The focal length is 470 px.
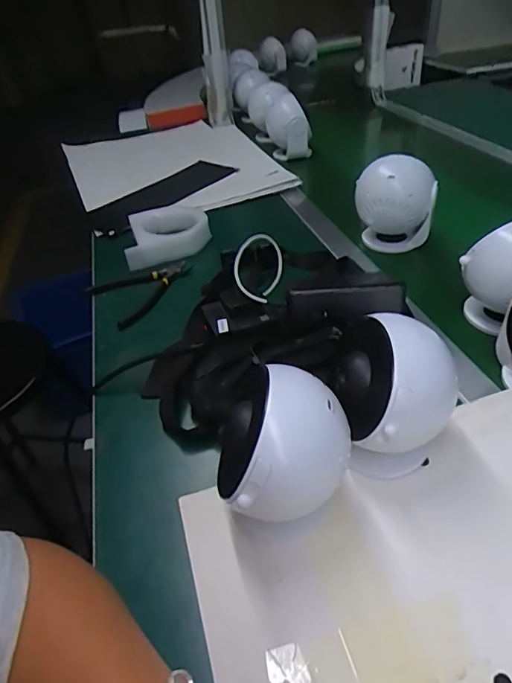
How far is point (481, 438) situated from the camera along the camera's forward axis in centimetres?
39.9

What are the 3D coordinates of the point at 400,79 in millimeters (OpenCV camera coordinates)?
(537, -976, 1739)

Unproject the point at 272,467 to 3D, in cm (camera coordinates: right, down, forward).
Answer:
(1.0, 7.8, 28.9)

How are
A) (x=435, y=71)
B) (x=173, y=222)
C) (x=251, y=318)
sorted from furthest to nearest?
(x=435, y=71) → (x=173, y=222) → (x=251, y=318)

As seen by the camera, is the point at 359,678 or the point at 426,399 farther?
the point at 426,399

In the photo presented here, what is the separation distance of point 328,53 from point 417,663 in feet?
7.29

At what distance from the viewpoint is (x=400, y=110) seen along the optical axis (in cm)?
142.1

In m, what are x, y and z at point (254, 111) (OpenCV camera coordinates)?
(-0.005, -0.603, 1.225)

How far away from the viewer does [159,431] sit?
0.46m

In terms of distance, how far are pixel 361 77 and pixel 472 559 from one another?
4.882ft

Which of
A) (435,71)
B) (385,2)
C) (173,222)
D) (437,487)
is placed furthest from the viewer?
(435,71)

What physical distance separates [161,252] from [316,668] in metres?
0.57

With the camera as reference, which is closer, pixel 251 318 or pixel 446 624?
pixel 446 624

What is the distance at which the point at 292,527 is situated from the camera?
0.36m

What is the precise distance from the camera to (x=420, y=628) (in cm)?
29.8

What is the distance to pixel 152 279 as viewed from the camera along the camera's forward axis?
0.68 metres

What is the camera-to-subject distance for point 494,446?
393 millimetres

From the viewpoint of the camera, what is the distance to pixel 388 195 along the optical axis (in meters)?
0.62

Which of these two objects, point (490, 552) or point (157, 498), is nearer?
point (490, 552)

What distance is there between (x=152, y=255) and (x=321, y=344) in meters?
0.35

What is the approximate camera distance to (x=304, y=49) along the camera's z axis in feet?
6.38

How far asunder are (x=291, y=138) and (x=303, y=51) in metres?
1.27

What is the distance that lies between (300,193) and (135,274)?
0.47 m
